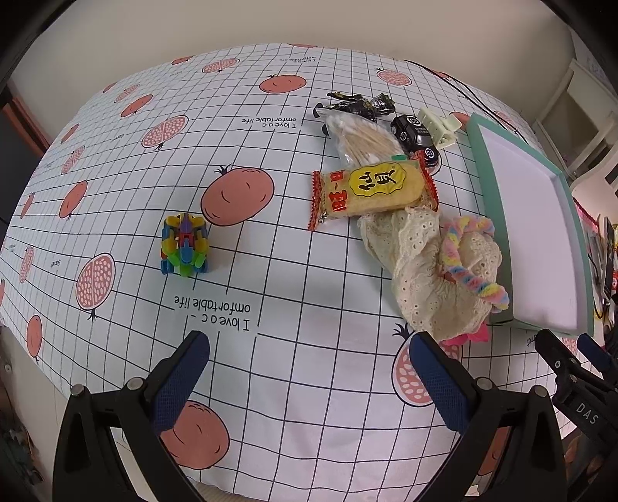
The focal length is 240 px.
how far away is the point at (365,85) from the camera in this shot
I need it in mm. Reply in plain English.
Seen from the camera, the point at (365,85) lies at a depth of 272 mm.
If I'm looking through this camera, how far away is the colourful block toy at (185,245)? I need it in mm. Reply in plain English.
The colourful block toy at (185,245) appears at a camera distance of 147 mm.
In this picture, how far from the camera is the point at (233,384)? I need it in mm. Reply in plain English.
Along the camera's viewing axis, the point at (233,384) is 148 mm out.
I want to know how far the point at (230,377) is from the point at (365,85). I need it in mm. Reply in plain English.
The distance from the point at (230,377) to the point at (365,85) is 395 mm.
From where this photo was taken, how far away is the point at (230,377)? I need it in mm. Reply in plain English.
From where the picture was taken, the point at (230,377) is about 150 mm away.
